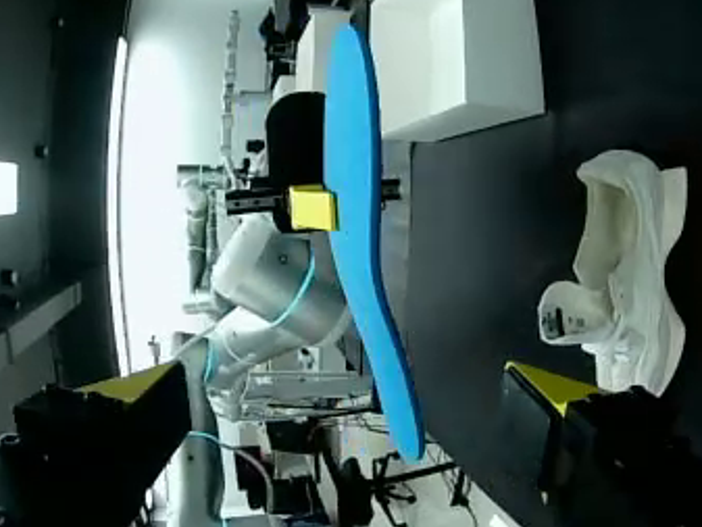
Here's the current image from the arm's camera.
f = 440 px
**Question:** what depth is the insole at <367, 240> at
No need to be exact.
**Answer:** Approx. 0.21 metres.

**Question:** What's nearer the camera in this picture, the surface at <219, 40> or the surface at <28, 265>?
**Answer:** The surface at <28, 265>.

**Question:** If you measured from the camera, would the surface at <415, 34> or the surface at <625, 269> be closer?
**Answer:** The surface at <625, 269>.

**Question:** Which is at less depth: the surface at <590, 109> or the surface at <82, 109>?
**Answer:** The surface at <590, 109>.

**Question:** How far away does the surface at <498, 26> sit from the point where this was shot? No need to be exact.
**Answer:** Approx. 0.51 metres.

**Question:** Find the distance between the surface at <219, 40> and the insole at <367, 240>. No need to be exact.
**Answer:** Approx. 5.07 metres.

